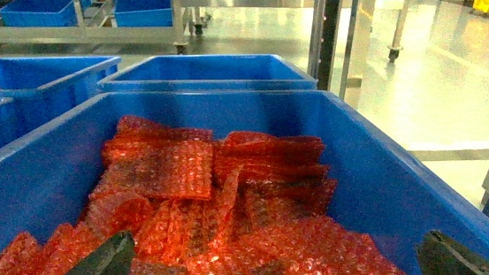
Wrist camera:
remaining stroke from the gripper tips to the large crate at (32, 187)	0.190m
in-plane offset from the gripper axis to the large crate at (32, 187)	Left 0.205m, then down 0.113m
